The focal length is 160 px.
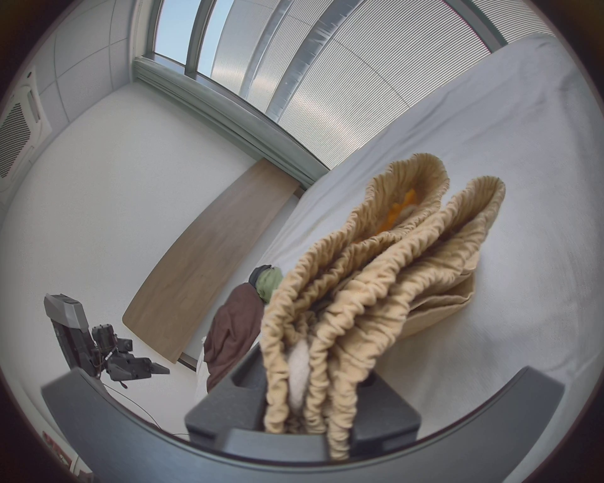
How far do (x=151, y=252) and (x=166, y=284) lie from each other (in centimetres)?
22.7

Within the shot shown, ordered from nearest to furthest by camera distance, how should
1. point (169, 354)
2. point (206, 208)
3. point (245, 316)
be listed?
point (245, 316)
point (169, 354)
point (206, 208)

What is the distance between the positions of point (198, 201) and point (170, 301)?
65.5cm

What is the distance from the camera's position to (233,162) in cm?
118.5

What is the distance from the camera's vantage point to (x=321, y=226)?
0.473 meters

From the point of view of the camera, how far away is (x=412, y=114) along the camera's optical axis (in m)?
0.453

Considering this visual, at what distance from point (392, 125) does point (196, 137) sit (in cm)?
142.9

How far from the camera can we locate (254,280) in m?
0.530

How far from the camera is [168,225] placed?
33.11 inches

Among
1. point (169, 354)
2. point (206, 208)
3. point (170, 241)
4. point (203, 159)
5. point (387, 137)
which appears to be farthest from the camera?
point (203, 159)

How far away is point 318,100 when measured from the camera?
0.830m

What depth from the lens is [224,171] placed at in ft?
3.684

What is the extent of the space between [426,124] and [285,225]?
86.4cm

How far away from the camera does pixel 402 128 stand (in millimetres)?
447

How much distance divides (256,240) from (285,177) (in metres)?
0.588

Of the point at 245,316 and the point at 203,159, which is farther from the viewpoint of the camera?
the point at 203,159

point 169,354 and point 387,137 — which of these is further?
point 169,354

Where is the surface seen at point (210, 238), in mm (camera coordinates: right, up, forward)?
(-551, 20, 909)

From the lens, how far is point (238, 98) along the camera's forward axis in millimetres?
1008

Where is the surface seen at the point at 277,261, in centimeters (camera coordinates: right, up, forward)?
(-9.4, -7.6, 62.7)

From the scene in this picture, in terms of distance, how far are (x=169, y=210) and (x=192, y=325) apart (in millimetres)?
722

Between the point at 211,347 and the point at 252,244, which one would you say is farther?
the point at 252,244

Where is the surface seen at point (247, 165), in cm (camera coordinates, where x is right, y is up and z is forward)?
(-44.8, 62.6, 123.5)
